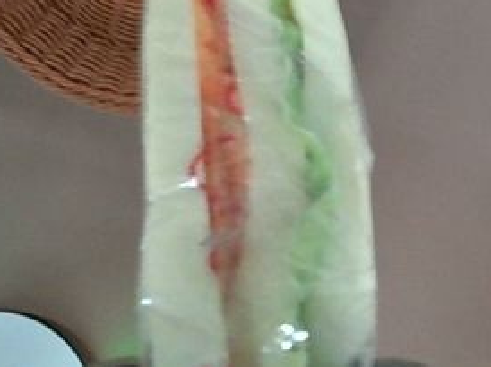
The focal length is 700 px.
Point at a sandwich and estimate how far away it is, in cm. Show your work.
Location: (258, 274)
Edge pixels: (146, 223), (370, 223)
Apparent size = 370 - 146 = 224 px
Actual size ≈ 4.3 cm
Depth = focal length * actual size / apparent size = 700 * 4.3 / 224 = 13.4 cm
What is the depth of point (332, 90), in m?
0.144
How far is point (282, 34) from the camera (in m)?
0.152
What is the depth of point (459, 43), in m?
0.498
